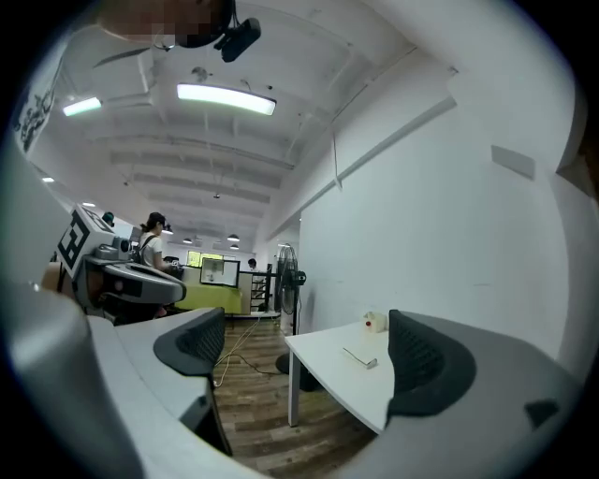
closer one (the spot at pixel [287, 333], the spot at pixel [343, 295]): the spot at pixel [343, 295]
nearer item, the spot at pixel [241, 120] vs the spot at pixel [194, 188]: the spot at pixel [241, 120]
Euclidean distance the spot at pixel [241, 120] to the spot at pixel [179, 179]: 3.27 metres
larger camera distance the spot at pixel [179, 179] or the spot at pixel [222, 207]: the spot at pixel [222, 207]
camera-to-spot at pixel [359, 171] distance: 1.26 metres
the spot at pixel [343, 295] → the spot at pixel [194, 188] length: 5.11 metres
